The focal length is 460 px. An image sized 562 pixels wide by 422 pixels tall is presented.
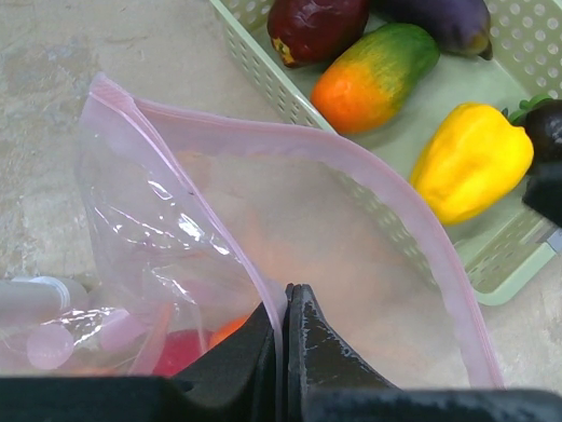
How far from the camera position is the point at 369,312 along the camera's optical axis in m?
0.360

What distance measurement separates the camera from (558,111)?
13.25 inches

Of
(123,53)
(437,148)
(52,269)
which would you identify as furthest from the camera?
(123,53)

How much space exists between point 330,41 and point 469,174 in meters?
0.143

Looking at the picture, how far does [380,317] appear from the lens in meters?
0.360

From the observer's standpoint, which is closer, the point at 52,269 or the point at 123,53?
the point at 52,269

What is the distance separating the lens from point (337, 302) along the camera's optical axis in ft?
1.184

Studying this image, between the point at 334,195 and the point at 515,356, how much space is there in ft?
0.642

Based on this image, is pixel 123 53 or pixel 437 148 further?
pixel 123 53

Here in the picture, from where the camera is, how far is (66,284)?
311 millimetres

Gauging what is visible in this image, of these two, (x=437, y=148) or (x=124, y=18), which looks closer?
(x=437, y=148)

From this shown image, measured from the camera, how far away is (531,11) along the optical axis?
0.349m

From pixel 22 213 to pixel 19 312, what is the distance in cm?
12.9

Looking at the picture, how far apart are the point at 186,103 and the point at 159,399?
37.4cm

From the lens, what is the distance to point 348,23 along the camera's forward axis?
13.64 inches

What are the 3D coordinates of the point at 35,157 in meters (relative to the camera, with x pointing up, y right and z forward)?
(0.041, -0.189, 0.371)

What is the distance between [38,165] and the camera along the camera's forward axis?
0.370 meters

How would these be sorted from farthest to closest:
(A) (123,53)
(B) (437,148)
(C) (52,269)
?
(A) (123,53), (C) (52,269), (B) (437,148)

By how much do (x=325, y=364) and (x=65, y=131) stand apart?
353 mm

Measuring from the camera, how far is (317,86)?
348 millimetres

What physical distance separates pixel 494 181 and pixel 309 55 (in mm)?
167

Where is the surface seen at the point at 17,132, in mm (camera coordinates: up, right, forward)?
(61, -203, 374)

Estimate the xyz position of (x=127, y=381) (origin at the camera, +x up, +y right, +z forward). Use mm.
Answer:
(-12, -11, 34)
